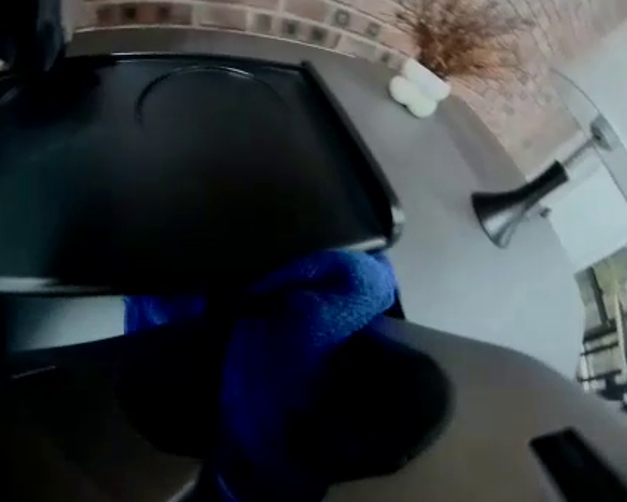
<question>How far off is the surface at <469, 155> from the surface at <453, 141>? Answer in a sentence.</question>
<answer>Going straight from the surface at <453, 141> to the surface at <469, 155> covers 4.7 centimetres.</answer>
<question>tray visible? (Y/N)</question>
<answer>Y.</answer>
